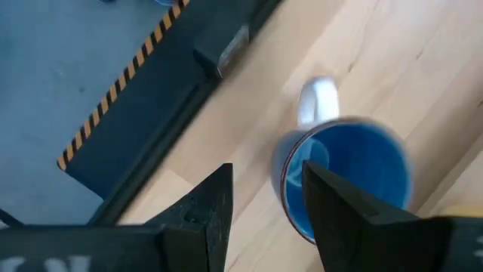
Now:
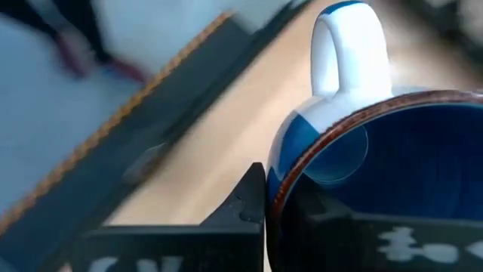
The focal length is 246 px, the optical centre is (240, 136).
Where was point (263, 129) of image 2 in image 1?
[353, 21]
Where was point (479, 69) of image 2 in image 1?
out of view
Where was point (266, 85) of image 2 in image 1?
out of view
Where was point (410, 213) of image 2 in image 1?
moved
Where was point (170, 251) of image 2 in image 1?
on the gripper
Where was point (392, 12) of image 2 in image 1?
out of view
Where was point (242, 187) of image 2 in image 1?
on the gripper
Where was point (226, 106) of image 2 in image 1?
out of view
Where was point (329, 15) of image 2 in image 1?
moved
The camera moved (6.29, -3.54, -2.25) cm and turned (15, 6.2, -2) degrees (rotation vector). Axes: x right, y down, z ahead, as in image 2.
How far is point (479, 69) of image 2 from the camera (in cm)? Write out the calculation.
Same point in image 1: out of view, so can't triangulate
Estimated depth ≈ 37.0 cm
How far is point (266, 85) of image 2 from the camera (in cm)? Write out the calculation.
Same point in image 1: out of view, so can't triangulate
Estimated depth ≈ 32.1 cm
